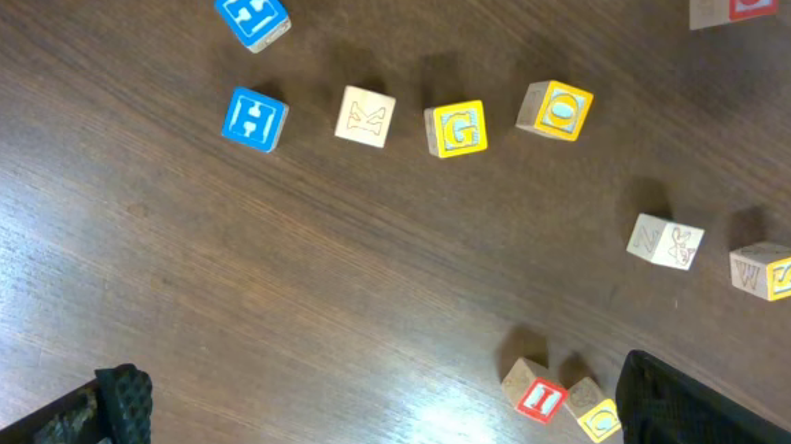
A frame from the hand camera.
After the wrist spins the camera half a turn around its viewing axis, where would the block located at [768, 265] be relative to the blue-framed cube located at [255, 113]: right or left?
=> Left
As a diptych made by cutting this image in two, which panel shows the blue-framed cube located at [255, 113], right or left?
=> Left
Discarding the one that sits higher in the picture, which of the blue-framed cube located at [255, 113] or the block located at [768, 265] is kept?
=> The block
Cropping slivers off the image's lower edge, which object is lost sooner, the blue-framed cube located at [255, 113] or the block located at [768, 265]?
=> The block
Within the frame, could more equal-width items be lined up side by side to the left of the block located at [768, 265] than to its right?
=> Yes
